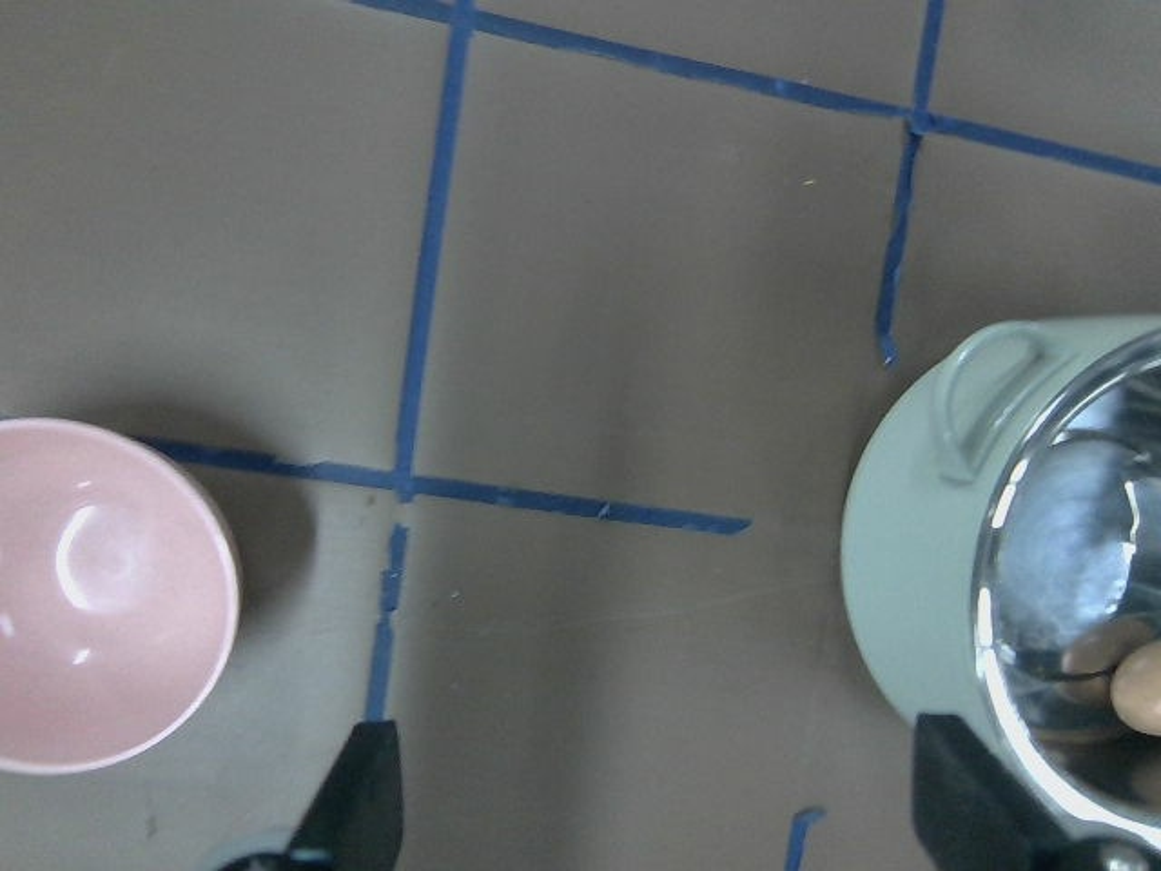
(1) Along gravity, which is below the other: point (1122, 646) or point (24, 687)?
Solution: point (1122, 646)
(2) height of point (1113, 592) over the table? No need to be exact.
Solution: 1in
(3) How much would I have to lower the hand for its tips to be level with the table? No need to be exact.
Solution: 13in
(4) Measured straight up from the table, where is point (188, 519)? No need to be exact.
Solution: 2in
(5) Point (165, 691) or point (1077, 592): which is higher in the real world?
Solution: point (165, 691)
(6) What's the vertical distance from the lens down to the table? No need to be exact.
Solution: 19in
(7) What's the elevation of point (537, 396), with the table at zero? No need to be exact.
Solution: 0in
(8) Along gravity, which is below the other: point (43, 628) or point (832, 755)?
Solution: point (832, 755)
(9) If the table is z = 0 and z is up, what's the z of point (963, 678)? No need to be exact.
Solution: 5in
